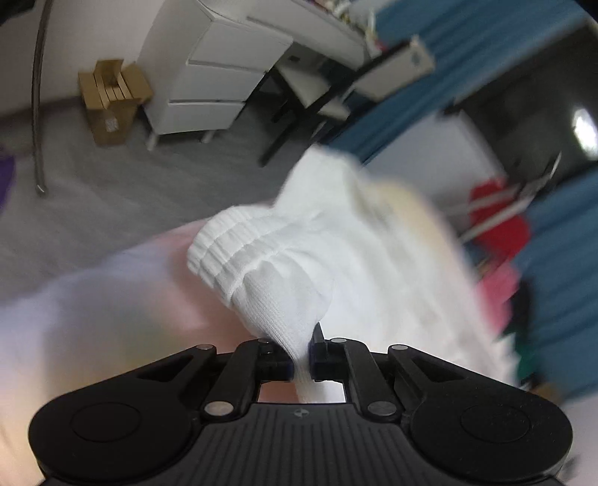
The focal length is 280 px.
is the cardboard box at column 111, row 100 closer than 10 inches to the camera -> No.
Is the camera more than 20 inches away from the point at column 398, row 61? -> Yes.
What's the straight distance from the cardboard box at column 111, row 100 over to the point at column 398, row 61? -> 47.4 inches.
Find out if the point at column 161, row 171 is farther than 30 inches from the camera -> Yes.
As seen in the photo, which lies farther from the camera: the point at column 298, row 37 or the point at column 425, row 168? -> The point at column 425, row 168.
